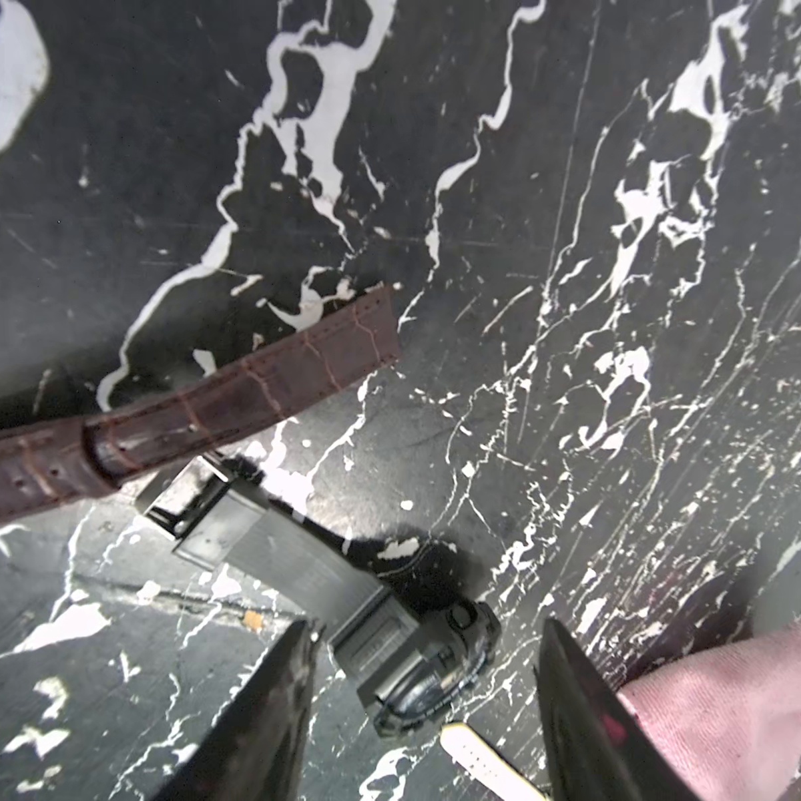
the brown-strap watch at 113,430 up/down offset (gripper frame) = 35 mm up
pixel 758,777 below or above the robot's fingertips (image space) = below
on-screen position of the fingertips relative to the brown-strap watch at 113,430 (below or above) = below
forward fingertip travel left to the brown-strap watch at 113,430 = 25 mm
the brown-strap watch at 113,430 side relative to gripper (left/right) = left
